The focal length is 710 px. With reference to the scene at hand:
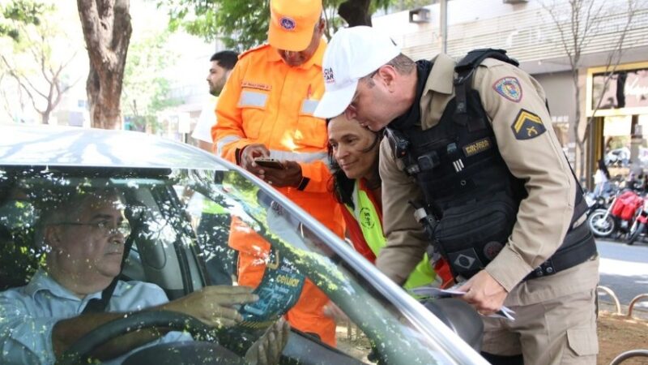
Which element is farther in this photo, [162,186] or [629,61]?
[629,61]

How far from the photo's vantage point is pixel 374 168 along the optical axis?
2.85 meters

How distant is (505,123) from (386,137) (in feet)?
1.71

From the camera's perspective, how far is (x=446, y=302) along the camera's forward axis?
5.95ft

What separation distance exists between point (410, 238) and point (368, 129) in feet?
1.51

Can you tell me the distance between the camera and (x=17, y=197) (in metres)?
1.85

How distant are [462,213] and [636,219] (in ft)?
36.6

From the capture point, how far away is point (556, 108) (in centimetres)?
1844

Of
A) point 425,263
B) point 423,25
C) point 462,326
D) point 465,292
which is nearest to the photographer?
point 462,326

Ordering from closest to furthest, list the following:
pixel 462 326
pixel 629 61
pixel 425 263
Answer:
pixel 462 326, pixel 425 263, pixel 629 61

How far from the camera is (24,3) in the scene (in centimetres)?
1223

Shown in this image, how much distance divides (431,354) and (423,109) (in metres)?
0.91

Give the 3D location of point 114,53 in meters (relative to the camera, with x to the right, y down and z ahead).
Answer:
(-2.24, -1.37, 7.54)

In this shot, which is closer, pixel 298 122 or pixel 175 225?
pixel 175 225

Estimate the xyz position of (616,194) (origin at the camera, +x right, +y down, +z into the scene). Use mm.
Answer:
(5500, 221, 13281)

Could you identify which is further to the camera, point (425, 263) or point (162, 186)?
point (425, 263)

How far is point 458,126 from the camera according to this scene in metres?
2.18

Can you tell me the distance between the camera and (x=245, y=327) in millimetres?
1827

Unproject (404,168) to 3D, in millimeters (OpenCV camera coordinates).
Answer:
(275, -48, 2410)

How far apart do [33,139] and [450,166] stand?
123cm

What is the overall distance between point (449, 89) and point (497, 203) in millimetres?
382

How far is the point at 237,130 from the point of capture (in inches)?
138

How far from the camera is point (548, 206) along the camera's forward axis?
2.02 meters
